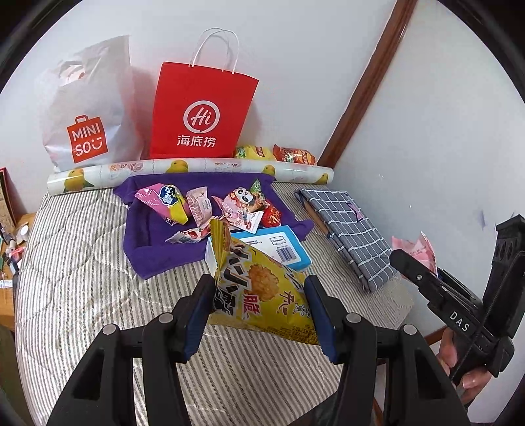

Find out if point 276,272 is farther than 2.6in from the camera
Yes
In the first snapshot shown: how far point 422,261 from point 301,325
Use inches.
5.3in
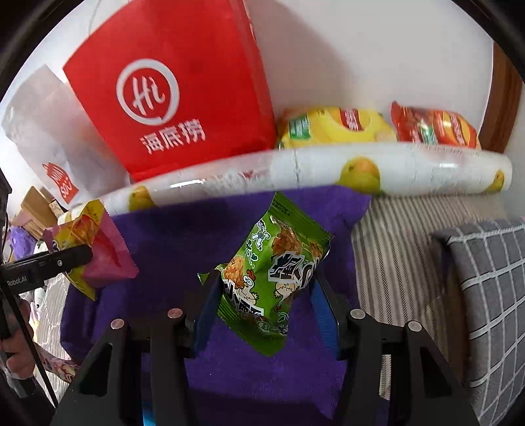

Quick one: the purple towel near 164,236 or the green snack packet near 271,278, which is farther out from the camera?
The purple towel
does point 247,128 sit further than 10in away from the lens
No
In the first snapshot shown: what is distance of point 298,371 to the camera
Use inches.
9.5in
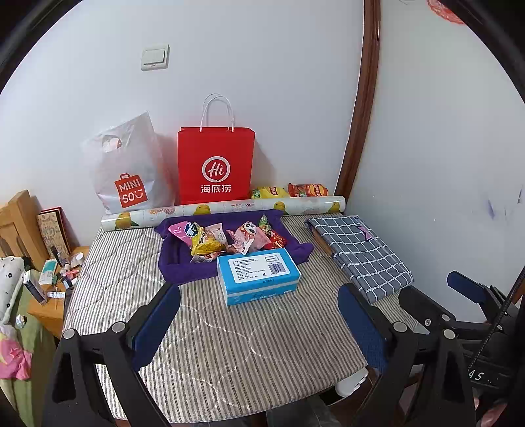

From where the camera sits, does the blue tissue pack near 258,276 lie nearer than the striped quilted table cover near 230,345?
No
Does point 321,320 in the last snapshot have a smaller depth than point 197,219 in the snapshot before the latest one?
No
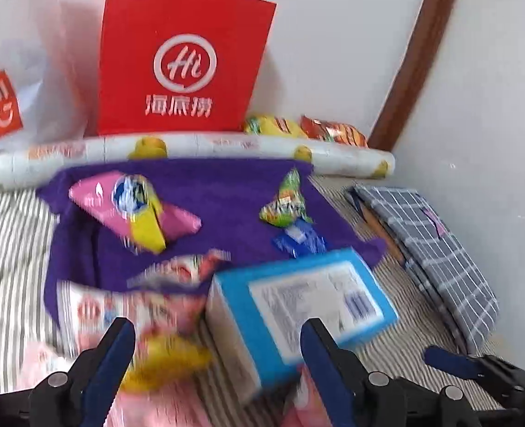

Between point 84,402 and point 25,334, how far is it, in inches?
7.4in
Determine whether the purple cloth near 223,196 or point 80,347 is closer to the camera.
Point 80,347
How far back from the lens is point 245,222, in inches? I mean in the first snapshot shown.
13.4in
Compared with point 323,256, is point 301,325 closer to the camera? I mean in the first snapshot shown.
Yes
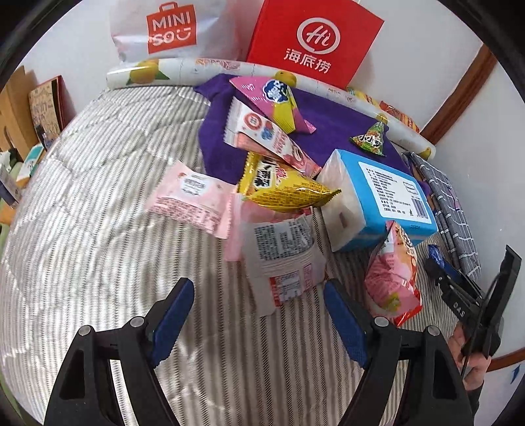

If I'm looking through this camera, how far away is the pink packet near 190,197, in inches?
6.1in
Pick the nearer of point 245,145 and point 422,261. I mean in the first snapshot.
Point 422,261
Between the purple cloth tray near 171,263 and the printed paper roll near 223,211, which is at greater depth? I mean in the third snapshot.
The printed paper roll
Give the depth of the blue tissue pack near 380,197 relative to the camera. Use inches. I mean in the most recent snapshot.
6.3in
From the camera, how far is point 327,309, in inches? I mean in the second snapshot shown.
3.1in
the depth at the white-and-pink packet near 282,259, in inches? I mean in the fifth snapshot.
5.3in
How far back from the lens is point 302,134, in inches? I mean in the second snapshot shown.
8.9in
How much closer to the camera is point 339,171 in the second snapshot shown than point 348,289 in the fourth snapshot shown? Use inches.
2.5in
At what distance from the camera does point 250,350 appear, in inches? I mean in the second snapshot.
5.3in
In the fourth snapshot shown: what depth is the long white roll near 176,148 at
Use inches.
14.0in
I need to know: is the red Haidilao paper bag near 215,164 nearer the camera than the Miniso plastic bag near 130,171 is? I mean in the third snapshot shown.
No
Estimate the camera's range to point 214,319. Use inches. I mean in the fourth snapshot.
8.3in
